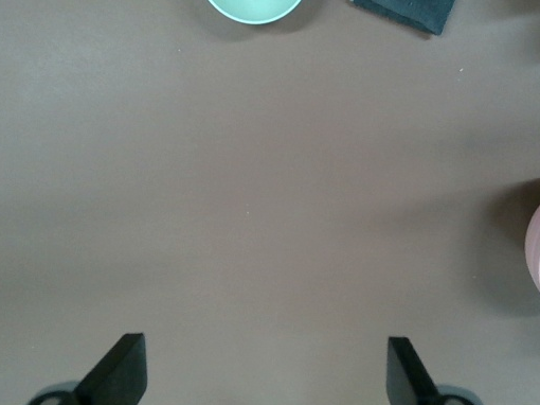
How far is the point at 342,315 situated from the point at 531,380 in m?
0.305

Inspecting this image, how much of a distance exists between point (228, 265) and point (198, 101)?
215mm

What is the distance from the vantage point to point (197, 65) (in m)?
0.483

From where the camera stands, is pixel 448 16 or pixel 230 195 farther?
pixel 230 195

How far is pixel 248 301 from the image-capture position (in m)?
0.566

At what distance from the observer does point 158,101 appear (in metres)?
0.497

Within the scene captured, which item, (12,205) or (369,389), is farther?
(369,389)

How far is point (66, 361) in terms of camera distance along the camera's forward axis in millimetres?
607

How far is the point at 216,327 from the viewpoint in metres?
0.580

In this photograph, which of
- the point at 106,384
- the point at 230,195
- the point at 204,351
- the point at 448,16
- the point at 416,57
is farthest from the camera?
the point at 204,351

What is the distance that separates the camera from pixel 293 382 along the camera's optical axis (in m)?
0.600

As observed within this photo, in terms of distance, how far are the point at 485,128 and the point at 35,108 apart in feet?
1.797

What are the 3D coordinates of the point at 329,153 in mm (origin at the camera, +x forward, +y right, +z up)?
(503, 74, 61)

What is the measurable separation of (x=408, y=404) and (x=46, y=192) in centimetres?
53.5

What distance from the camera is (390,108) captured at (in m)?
0.484

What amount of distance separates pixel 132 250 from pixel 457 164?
434 millimetres

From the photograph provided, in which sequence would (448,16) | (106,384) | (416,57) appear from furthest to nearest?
(416,57) → (448,16) → (106,384)

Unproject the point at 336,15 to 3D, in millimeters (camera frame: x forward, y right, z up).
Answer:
(459, 76, 214)

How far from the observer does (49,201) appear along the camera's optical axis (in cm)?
54.1

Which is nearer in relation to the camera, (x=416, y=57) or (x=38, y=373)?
(x=416, y=57)

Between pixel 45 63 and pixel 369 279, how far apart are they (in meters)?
0.482

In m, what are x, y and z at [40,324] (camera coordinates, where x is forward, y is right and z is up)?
(0.593, -0.319, -0.171)

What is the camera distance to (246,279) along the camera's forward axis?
557 mm
